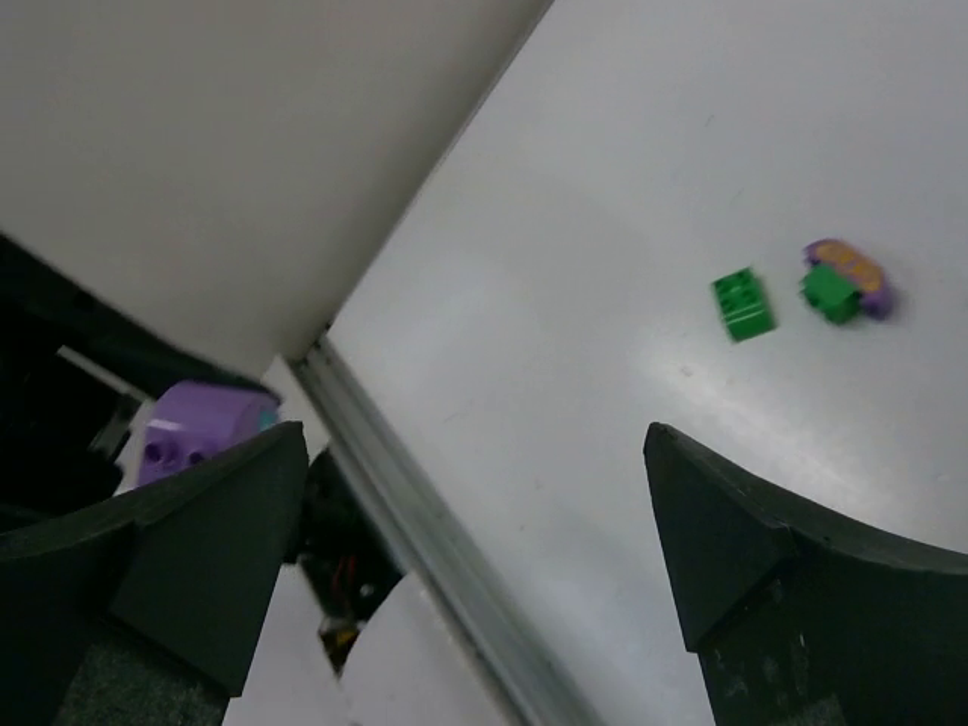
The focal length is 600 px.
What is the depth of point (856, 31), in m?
0.467
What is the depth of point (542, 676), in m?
0.473
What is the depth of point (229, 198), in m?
0.691
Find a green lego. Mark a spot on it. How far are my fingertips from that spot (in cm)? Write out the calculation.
Where the fingertips would meet: at (473, 435), depth ≈ 14.9 cm
Green lego: at (744, 306), depth ≈ 43.7 cm
Ahead = object depth - fingertip depth = 43.7 - 14.9 = 28.8 cm
Right of the fingertips ≈ 18.9 cm
Down from the fingertips ≈ -5.8 cm
Total distance = sqrt(ahead^2 + right^2 + down^2) = sqrt(28.8^2 + 18.9^2 + (-5.8)^2) = 34.9 cm
